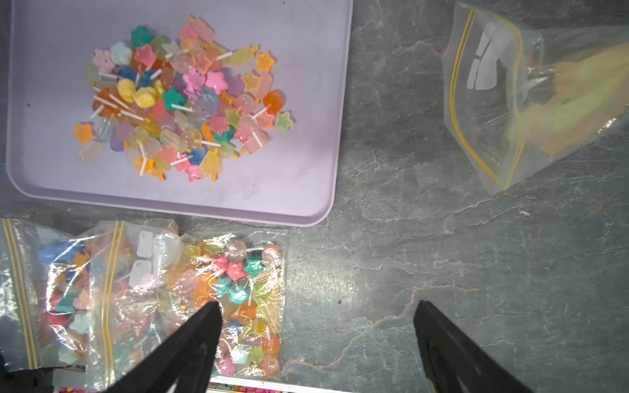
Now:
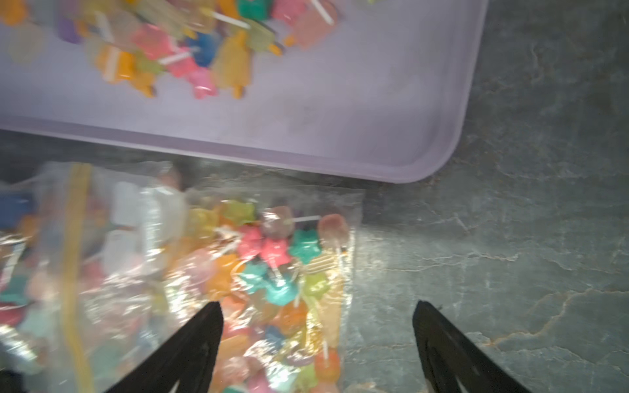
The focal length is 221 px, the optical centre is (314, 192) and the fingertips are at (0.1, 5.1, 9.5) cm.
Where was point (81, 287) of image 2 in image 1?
[114, 296]
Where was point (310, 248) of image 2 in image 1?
[256, 266]
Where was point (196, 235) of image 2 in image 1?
[187, 261]
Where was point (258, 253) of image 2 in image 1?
[225, 271]
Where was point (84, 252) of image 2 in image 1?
[117, 275]
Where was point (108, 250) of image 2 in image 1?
[133, 272]
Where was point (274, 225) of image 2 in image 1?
[234, 253]
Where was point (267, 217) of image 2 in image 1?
[230, 249]
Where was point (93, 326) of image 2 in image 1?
[119, 322]
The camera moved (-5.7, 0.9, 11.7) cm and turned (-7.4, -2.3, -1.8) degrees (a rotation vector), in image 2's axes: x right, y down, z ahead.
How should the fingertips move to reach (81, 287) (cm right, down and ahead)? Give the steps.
Same point in image 1: (114, 296)
Lens distortion: small
Corrected for the turn = (114, 296) rotated by (7.4, 2.3, 1.8) degrees = (136, 255)
Disparity in x = 136 - 81 = 55 px
Pixels from centre = 136 - 314 = -178 px
Depth = (focal length * move right - pixels from centre * move ahead) / disparity = (221 * (-5.7) - (-178) * 11.7) / 55 = (-1259.7 - (-2082.6)) / 55 = 822.9 / 55 = 15.0 cm
Right of the camera ~ -15.9 cm
Down from the camera ~ 6.0 cm
Offset = (right, down, depth) - fingertips = (-15.9, 6.0, 15.0) - (0.1, 5.1, 9.5) = (-16.0, 0.9, 5.5) cm
If I closed now, would that point be between the fingertips? no
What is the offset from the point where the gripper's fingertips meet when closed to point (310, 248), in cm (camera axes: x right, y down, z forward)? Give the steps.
Same point in image 1: (256, 266)
Lens distortion: small
Corrected for the turn = (256, 266) rotated by (7.4, 2.3, 1.8) degrees = (265, 233)
Disparity in x = 265 - 310 = -45 px
Pixels from centre = 265 - 314 = -49 px
Depth = (focal length * move right - pixels from centre * move ahead) / disparity = (221 * (-5.7) - (-49) * 11.7) / (-45) = (-1259.7 - (-573.3)) / (-45) = -686.4 / (-45) = 15.3 cm
Right of the camera ~ -0.3 cm
Down from the camera ~ 3.6 cm
Offset = (right, down, depth) - fingertips = (-0.3, 3.6, 15.3) - (0.1, 5.1, 9.5) = (-0.4, -1.5, 5.8) cm
If I closed now, would that point be between the fingertips? no
